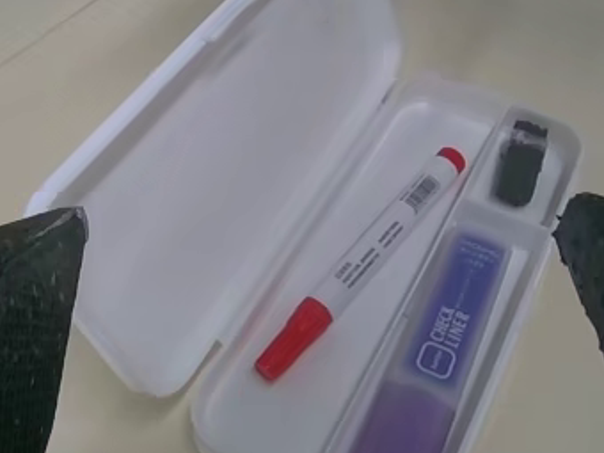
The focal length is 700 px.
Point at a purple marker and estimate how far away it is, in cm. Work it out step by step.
Position in the image: (398, 448)
Edge pixels: (394, 357), (463, 383)
Size in the image = sqrt((463 - 394)^2 + (383 - 357)^2) = 74 px
Real size: about 2.4 cm
Distance from the camera = focal length * real size / size in the image = 700 * 2.4 / 74 = 22.7 cm
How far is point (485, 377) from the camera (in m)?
0.244
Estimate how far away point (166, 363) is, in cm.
23.5
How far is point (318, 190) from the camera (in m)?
0.290
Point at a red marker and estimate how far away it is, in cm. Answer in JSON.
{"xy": [359, 265], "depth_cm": 25.9}
